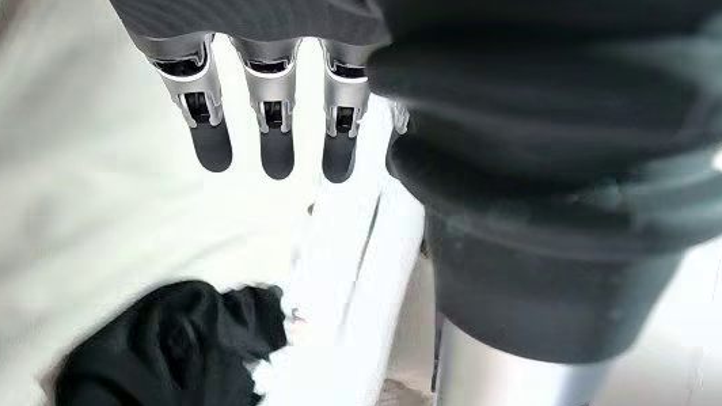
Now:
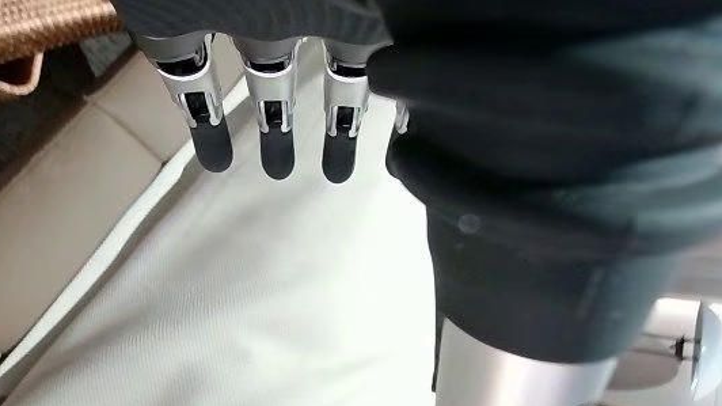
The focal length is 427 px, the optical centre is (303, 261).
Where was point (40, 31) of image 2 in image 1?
out of view
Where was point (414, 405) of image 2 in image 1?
[249, 219]
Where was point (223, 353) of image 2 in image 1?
[72, 189]
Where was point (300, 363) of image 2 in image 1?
[140, 193]
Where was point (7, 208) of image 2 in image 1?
out of view
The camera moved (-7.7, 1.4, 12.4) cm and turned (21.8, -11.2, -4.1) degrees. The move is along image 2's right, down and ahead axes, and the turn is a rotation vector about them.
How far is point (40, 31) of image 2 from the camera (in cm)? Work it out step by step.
In image 1: out of view, so can't triangulate
Depth by eye ≈ 40.6 cm
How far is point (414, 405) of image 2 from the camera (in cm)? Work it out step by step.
In image 1: (249, 219)
Lens distortion: small
With the camera's turn undone = (249, 219) rotated by (-21.8, 11.2, 4.1) degrees = (331, 384)
Parallax in x = 331 - 414 = -83 px
Pixels from centre = 331 - 303 = 28 px
Depth = (focal length * move right - pixels from centre * move ahead) / parallax = (427 * (-7.7) - 28 * 12.4) / (-83) = (-3287.9 - 347.2) / (-83) = -3635.1 / (-83) = 43.8 cm
